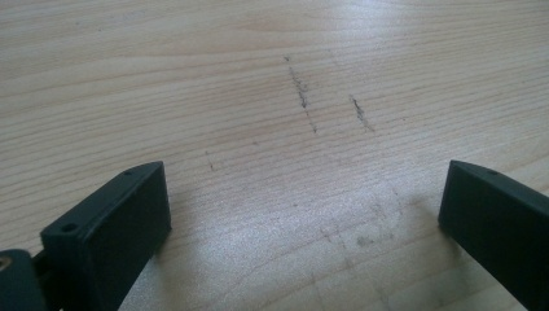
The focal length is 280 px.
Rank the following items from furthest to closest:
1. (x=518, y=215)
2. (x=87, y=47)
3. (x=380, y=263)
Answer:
(x=87, y=47) → (x=380, y=263) → (x=518, y=215)

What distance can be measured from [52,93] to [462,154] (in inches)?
6.84

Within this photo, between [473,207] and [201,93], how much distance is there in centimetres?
10.6

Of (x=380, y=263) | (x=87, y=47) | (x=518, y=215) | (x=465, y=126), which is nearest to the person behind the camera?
(x=518, y=215)

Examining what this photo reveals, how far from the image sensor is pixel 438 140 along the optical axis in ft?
0.36

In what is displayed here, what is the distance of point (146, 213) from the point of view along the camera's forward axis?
74 millimetres

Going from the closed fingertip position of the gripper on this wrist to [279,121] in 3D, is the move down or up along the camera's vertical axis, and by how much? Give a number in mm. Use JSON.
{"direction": "up", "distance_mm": 21}

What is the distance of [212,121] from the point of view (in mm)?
116

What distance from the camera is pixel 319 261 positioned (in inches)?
3.60

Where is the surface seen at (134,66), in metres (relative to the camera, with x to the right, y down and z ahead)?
(-0.066, -0.041, 0.129)

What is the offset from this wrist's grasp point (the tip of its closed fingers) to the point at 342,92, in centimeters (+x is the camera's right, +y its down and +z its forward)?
(1.9, -3.5, 0.8)

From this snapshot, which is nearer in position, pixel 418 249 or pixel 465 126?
pixel 418 249

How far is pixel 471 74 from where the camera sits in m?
0.13

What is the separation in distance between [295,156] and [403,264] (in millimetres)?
52

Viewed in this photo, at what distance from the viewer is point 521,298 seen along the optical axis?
6.4cm

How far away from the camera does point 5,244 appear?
3.72 inches

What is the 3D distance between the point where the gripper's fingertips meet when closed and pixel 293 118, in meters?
0.02

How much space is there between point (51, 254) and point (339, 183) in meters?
0.08

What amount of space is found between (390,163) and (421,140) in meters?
0.02

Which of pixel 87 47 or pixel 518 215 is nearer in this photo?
pixel 518 215

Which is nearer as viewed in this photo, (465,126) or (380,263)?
(380,263)

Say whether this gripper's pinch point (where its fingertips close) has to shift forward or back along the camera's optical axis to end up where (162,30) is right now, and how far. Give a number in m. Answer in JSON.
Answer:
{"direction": "forward", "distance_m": 0.026}

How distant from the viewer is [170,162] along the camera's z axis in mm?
108

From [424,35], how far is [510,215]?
10.4 cm

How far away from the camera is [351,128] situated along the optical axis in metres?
0.11

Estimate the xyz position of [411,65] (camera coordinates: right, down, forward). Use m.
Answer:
(0.062, -0.041, 0.129)

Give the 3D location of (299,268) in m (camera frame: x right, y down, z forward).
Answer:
(0.008, 0.037, 0.090)
